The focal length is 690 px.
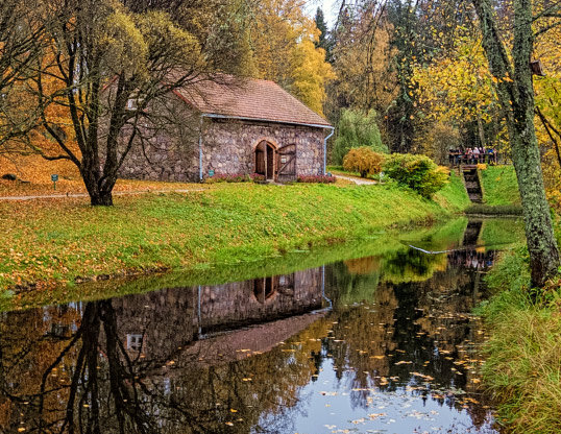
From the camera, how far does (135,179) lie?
89.6 ft

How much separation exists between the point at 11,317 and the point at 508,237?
20430 millimetres

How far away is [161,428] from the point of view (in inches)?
268

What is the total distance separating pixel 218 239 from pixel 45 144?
13.5m

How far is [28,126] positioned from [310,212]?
1152 cm

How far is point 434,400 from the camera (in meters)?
8.21

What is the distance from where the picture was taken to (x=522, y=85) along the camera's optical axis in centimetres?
1022

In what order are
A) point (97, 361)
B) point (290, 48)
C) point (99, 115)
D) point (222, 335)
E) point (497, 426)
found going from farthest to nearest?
point (290, 48), point (99, 115), point (222, 335), point (97, 361), point (497, 426)

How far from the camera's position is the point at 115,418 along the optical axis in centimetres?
690

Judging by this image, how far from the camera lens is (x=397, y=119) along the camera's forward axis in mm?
45319

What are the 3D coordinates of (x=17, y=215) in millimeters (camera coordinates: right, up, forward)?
(-6409, 42, 16199)

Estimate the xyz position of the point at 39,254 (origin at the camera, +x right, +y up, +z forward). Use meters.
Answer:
(-5.02, -0.77, 13.89)

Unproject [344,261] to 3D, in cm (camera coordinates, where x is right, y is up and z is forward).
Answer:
(173, -126, 2003)

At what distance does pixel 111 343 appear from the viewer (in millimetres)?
9606

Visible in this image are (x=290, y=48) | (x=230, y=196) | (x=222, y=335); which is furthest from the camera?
(x=290, y=48)

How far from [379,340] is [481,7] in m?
4.97

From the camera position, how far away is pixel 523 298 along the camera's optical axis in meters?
11.0

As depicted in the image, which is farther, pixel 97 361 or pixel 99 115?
pixel 99 115

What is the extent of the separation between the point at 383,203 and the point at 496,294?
724 inches

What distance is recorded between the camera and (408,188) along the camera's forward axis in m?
36.3

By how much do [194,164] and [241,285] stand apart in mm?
13430

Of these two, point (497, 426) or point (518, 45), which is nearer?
point (497, 426)

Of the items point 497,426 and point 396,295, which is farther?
point 396,295
